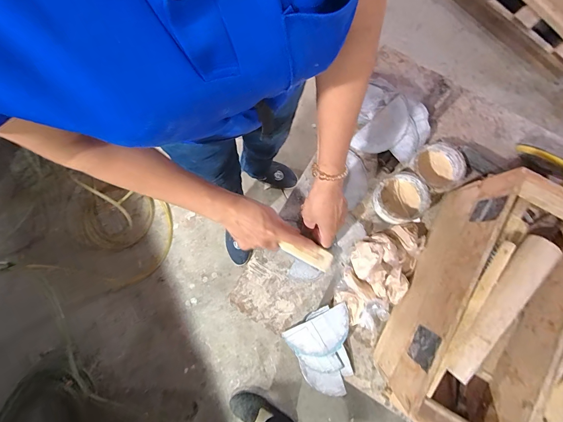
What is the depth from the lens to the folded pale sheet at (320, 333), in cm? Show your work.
Edges: (286, 343), (348, 312)
Physical size across the line of sight ≈ 11.2 cm
Size in the image = √((348 - 286)² + (343 - 312)²) = 69 px
Focal length ≈ 300 px
Depth = focal length × physical size / size in the image = 300 × 11.2 / 69 = 48.7 cm
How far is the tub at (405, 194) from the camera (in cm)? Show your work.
Edges: (372, 199), (431, 199)
Physical size across the line of sight ≈ 10.1 cm
Size in the image = 431 - 372 = 59 px
Depth = focal length × physical size / size in the image = 300 × 10.1 / 59 = 51.4 cm
